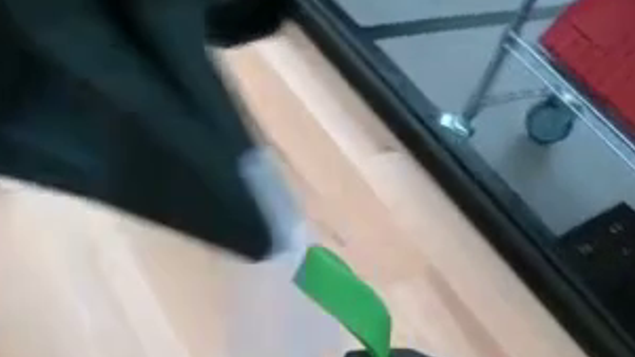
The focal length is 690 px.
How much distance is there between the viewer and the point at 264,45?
0.572 meters

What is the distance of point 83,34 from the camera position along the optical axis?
134 millimetres

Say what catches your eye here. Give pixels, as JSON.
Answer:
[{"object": "green rubber band", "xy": [344, 315]}]

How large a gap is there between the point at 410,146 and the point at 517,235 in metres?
0.108

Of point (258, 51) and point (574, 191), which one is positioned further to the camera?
point (574, 191)

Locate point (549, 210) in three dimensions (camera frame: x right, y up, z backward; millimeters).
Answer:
(575, -81, -1702)

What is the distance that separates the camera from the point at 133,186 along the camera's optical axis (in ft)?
0.461

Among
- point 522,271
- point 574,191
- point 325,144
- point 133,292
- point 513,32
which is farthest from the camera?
point 574,191

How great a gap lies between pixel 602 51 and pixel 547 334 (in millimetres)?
1046

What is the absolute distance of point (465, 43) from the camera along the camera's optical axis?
219.3cm

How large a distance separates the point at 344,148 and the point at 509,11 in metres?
2.121

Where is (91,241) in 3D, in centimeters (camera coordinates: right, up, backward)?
(-12.7, -3.6, -38.4)

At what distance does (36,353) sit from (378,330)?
0.274 m

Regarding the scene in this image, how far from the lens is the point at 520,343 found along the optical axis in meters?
0.413

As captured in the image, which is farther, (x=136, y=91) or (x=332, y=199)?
(x=332, y=199)

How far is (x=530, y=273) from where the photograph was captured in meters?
0.449

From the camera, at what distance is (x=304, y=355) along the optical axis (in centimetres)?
36.5

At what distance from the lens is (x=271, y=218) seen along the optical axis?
13.2 cm
